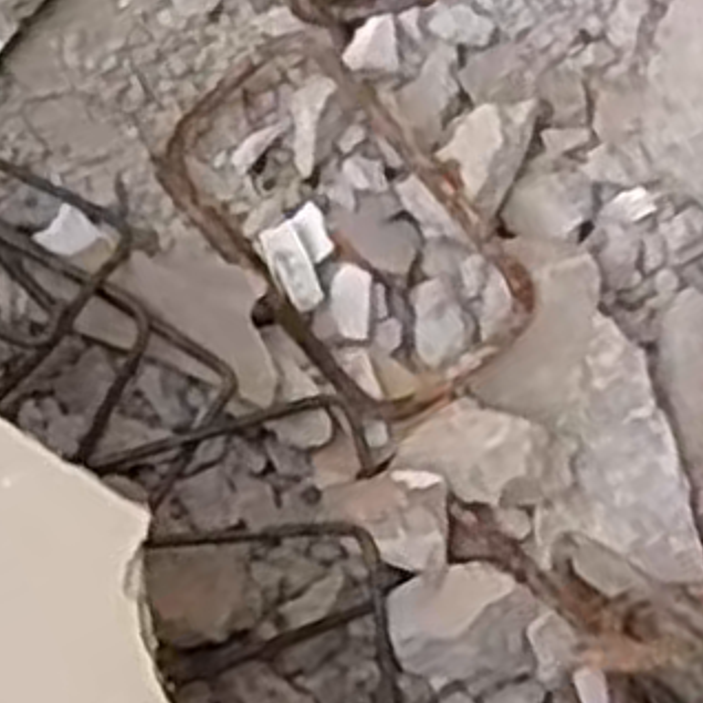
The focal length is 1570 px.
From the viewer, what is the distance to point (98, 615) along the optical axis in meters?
0.37

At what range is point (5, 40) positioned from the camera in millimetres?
593

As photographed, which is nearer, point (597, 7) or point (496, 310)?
point (496, 310)

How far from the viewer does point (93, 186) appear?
23.87 inches

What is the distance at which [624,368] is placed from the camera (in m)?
0.58

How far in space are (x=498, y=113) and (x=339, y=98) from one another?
0.210ft

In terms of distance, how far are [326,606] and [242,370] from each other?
89 millimetres

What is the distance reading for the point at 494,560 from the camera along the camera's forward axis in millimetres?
557

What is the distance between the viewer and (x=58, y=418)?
57.3 cm

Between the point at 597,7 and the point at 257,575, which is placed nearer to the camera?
the point at 257,575

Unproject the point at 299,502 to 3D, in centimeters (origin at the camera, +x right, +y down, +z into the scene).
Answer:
(-2.0, 5.6, 58.6)

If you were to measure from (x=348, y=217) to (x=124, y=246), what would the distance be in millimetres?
97

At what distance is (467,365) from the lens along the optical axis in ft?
1.87

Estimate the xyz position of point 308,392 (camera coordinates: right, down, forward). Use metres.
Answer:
(-0.015, 0.014, 0.559)

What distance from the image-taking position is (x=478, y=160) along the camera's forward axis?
1.930 ft

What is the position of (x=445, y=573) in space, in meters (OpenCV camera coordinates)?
(0.032, 0.076, 0.553)

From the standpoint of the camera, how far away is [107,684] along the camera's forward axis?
0.37 metres

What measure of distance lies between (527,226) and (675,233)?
0.06 metres

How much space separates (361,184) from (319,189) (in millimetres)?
17

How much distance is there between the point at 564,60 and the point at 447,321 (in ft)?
0.43
